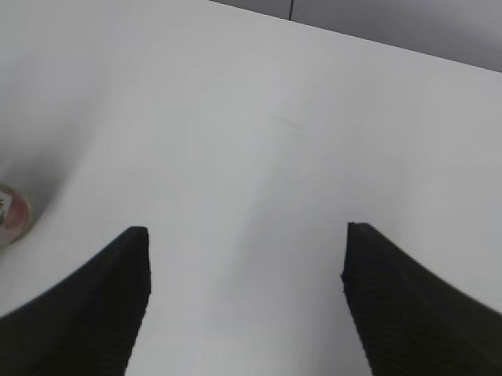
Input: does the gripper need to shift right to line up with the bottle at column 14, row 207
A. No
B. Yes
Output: A
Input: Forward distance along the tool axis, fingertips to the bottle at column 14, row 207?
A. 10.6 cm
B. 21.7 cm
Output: B
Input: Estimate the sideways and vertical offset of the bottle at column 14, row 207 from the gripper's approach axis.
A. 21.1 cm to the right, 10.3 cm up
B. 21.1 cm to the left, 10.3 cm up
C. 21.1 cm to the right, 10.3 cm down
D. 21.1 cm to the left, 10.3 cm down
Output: D
